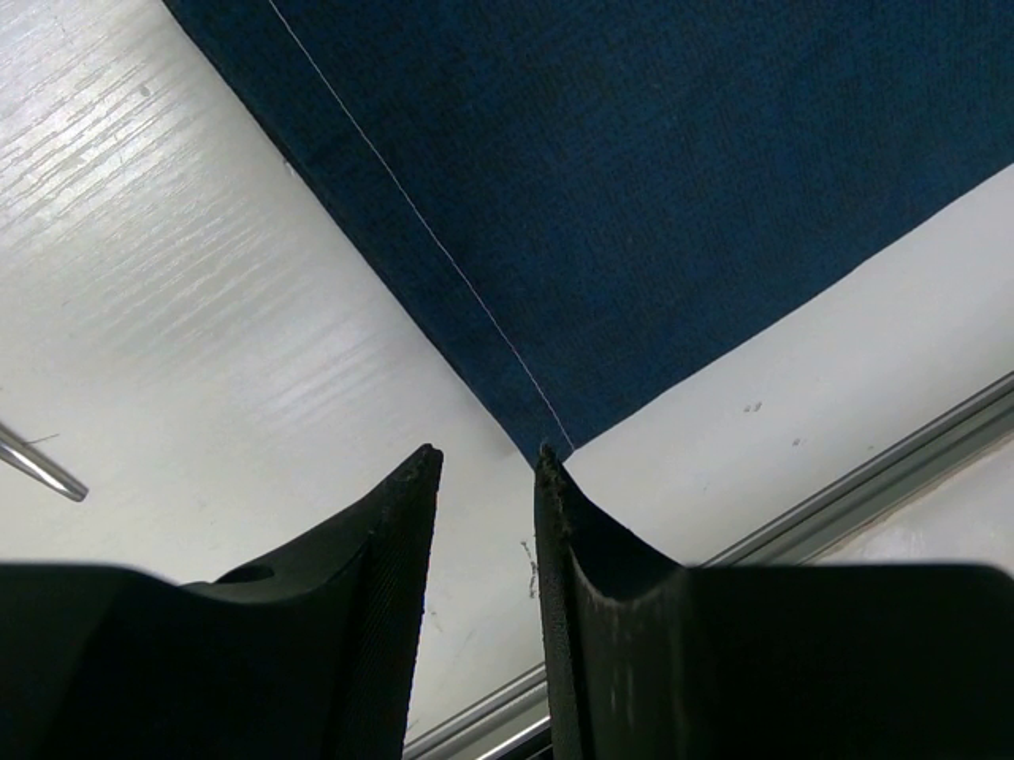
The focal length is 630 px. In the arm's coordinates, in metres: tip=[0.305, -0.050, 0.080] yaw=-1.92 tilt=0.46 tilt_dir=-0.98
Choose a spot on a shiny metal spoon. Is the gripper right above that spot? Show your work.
Shiny metal spoon: pixel (19, 455)
Spot straight below the gripper: (431, 336)
Error right in the image ≈ -0.129 m
Error up in the image ≈ -0.025 m
Image right, in the arm's axes = (cos(yaw), sin(yaw)) = (cos(-1.92), sin(-1.92)) = (-0.342, -0.940)
Image up, in the arm's axes = (-sin(yaw), cos(yaw)) = (0.940, -0.342)
Move = error right * image right + error up * image up = -0.129 * (-0.342, -0.940) + (-0.025) * (0.940, -0.342) = (0.021, 0.130) m
Goal = tip + move = (0.305, -0.050) + (0.021, 0.130) = (0.326, 0.080) m
Length of the move = sqrt(0.021^2 + 0.130^2) = 0.132 m
Lined up (within 0.02 m)? 0.132 >= 0.02, so no
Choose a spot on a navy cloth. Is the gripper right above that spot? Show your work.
Navy cloth: pixel (639, 178)
Spot straight below the gripper: (431, 336)
Error right in the image ≈ 0.069 m
Error up in the image ≈ 0.050 m
Image right, in the arm's axes = (cos(yaw), sin(yaw)) = (cos(-1.92), sin(-1.92)) = (-0.342, -0.940)
Image up, in the arm's axes = (-sin(yaw), cos(yaw)) = (0.940, -0.342)
Move = error right * image right + error up * image up = 0.069 * (-0.342, -0.940) + 0.050 * (0.940, -0.342) = (0.023, -0.082) m
Goal = tip + move = (0.305, -0.050) + (0.023, -0.082) = (0.328, -0.132) m
Length of the move = sqrt(0.023^2 + (-0.082)^2) = 0.085 m
Lined up (within 0.02 m)? 0.085 >= 0.02, so no
